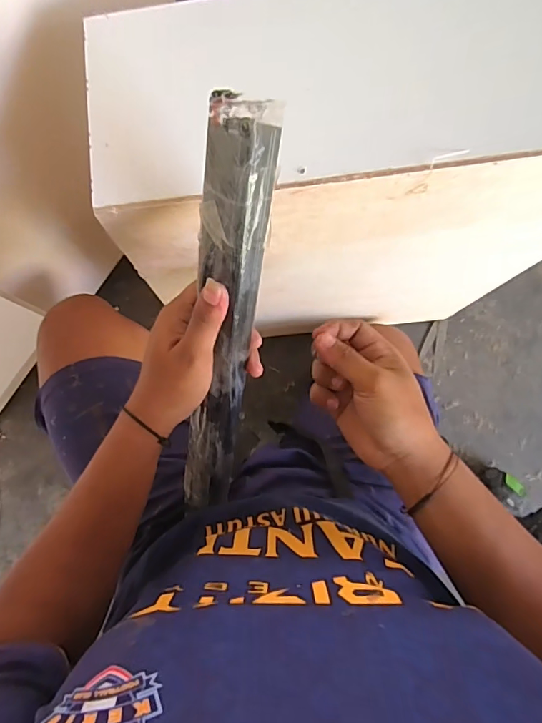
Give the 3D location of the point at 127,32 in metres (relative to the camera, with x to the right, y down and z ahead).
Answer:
(-0.115, -0.259, 0.355)

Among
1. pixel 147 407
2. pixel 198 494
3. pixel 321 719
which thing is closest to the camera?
pixel 321 719

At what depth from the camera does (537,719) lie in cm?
20.2

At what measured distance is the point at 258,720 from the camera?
18.7cm

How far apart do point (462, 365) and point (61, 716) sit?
2.651ft

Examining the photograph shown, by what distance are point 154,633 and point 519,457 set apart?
2.580 feet

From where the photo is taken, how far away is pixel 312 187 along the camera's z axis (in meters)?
0.34

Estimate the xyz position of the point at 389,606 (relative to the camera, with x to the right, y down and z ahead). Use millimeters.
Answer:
(64, 137, 265)

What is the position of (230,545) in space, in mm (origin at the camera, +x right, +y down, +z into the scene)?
(-34, 144, 355)

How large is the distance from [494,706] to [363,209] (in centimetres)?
32.8

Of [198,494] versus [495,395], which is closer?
[198,494]

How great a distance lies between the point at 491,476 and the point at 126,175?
0.74 m

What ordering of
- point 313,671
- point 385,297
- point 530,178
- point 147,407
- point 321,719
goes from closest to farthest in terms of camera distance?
point 321,719
point 313,671
point 147,407
point 530,178
point 385,297

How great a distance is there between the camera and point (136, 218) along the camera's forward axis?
34.9 cm

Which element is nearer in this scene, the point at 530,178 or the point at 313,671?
the point at 313,671

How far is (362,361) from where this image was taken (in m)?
0.36

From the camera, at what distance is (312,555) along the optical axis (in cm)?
34.8

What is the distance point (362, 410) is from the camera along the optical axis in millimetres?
364

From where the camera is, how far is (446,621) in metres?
0.26

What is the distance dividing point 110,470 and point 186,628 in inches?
5.38

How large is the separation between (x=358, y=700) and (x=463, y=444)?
0.72 meters

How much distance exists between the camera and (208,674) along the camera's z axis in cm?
20.8

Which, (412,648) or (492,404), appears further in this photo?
(492,404)
